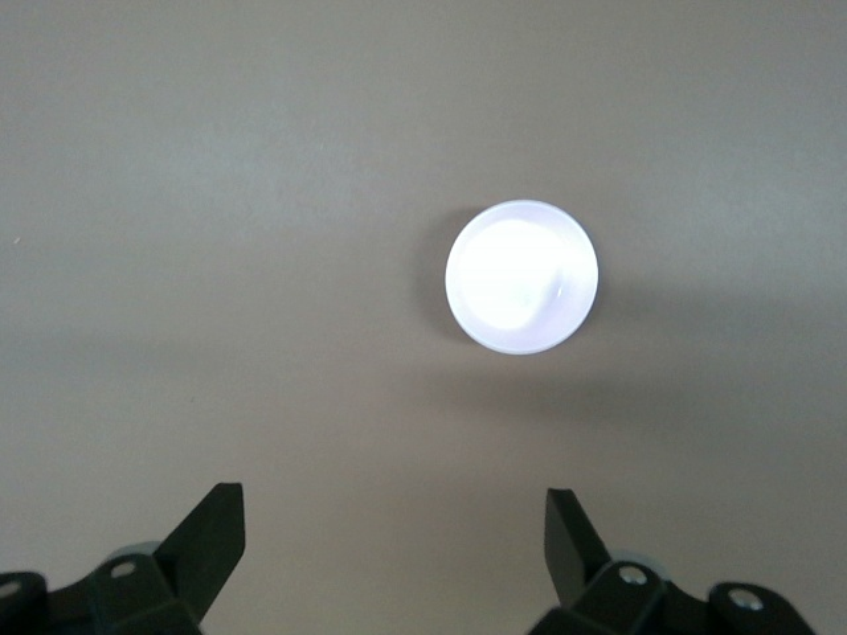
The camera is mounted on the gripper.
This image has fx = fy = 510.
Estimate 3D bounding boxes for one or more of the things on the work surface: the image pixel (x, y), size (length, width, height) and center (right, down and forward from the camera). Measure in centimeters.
- white bowl: [522, 277]; [12.2, 11.9, 3.2]; [8.0, -3.2, 43.1] cm

